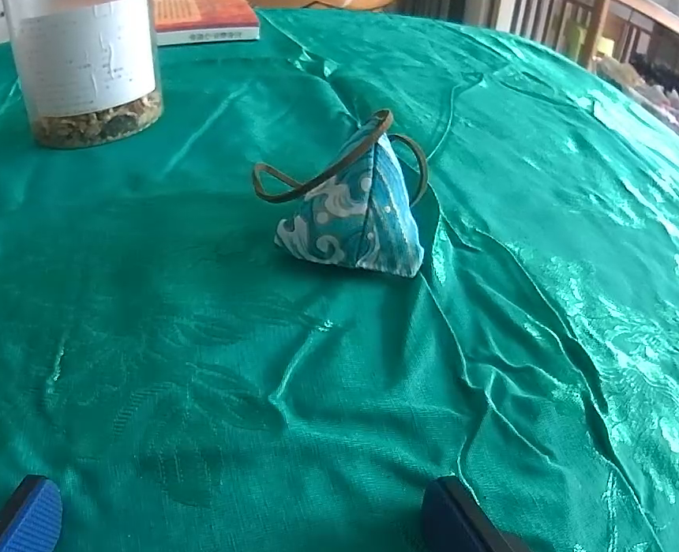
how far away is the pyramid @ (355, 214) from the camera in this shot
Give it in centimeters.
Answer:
Approximately 16.3 centimeters.
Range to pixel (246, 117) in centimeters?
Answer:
Approximately 27.8 centimeters.
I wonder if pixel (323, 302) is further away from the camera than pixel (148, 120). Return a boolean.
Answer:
False
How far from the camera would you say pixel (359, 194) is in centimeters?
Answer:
Approximately 16.2 centimeters.
